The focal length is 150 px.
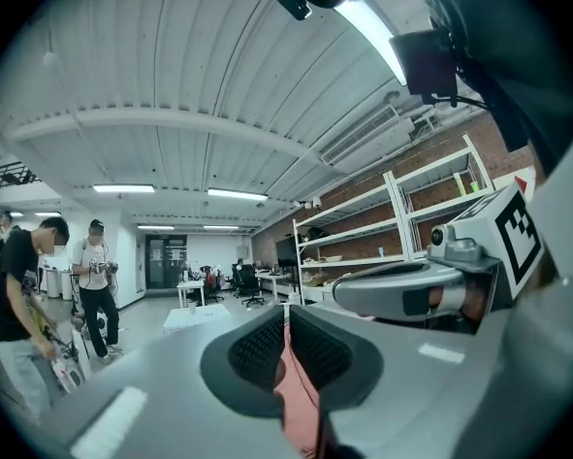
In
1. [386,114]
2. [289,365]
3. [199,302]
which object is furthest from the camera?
[199,302]

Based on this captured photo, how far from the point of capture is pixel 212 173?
8.172ft

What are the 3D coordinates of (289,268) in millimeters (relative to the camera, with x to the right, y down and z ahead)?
(83, 1096, 4026)

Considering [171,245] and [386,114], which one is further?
[171,245]

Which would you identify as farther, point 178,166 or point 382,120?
point 178,166

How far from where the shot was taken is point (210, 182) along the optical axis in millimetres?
2785

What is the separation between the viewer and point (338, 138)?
1917mm

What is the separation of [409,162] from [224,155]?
2844mm

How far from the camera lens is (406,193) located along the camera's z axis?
167.5 centimetres

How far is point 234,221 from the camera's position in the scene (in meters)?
5.129

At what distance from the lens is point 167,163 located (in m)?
1.924

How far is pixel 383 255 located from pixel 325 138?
1820mm

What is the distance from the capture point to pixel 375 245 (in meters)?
2.121

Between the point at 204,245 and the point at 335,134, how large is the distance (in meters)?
5.337

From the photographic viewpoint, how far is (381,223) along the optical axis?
1521 millimetres

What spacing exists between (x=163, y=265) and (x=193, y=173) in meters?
4.177

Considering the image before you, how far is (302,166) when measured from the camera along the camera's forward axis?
104.62 inches

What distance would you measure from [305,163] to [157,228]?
4.590 metres

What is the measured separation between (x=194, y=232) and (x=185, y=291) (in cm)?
234.4

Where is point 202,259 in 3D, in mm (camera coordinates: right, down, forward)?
(-3109, 1108, 4875)

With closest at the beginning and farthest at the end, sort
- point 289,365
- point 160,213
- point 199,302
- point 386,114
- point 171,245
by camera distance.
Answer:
point 289,365
point 386,114
point 199,302
point 160,213
point 171,245

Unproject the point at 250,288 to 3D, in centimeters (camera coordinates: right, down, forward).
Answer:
(-101.6, 168.4, 390.1)

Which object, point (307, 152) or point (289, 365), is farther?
point (307, 152)
